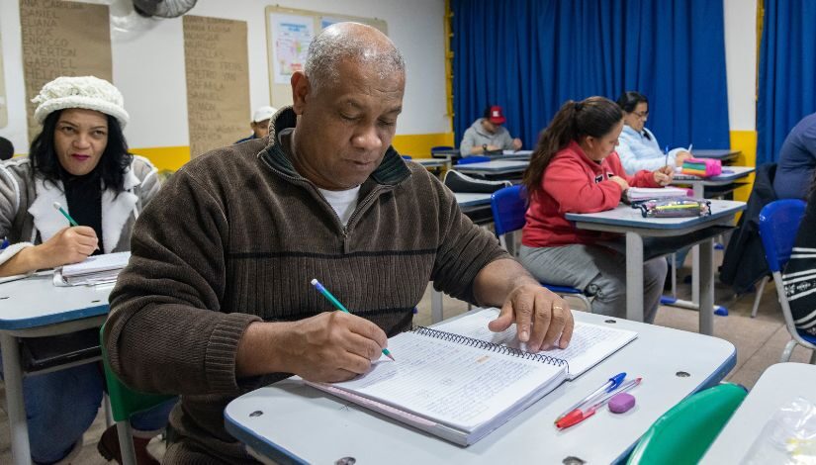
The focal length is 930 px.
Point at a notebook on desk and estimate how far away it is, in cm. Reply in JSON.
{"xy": [470, 374], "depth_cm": 106.8}
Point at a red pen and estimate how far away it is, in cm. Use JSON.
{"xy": [593, 407], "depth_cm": 101.6}
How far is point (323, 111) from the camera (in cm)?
120.7
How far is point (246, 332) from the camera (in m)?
1.088
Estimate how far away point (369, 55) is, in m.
1.185
